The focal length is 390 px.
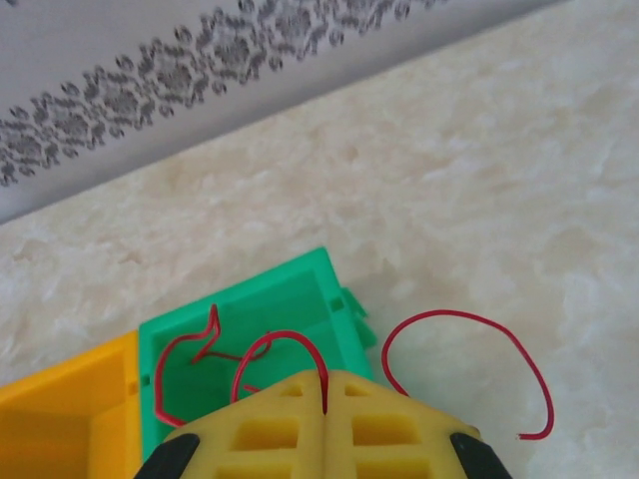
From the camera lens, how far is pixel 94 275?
375 mm

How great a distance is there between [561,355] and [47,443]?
1.085 feet

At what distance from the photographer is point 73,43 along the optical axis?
32.0 cm

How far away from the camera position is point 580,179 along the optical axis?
260 millimetres

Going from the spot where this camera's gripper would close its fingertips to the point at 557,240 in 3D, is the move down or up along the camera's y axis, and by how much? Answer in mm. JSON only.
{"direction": "up", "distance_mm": 37}

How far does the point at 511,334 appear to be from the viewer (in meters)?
0.23

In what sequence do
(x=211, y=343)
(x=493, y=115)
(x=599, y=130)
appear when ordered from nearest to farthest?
(x=211, y=343), (x=599, y=130), (x=493, y=115)

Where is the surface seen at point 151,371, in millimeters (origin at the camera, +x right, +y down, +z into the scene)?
(-91, 69, 211)

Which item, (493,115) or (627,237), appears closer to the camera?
(627,237)

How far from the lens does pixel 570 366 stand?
215 mm

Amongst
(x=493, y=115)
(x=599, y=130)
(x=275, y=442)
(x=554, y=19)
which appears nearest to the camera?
(x=275, y=442)

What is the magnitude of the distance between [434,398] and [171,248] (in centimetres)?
25.5

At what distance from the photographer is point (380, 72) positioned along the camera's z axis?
15.03 inches

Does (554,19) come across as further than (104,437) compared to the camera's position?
Yes

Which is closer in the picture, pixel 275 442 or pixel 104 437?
pixel 275 442

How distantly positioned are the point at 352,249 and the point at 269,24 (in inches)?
8.08

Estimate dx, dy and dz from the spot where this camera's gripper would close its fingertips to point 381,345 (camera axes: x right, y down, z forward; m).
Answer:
(0.040, 0.031, 0.162)

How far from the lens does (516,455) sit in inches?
8.10

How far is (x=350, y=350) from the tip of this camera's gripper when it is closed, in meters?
0.09

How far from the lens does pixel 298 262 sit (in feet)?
0.70

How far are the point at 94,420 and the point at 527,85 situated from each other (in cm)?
42.6

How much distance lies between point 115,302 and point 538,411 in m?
0.34

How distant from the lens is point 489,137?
11.72 inches

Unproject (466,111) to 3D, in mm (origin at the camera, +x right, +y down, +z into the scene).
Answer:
(119, -107, 316)

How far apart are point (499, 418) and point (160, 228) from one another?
31.8 centimetres

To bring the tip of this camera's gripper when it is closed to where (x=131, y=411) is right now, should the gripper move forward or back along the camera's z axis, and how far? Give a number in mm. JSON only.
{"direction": "forward", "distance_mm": 112}

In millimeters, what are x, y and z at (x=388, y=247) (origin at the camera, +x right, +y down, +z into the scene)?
(50, 3, 285)
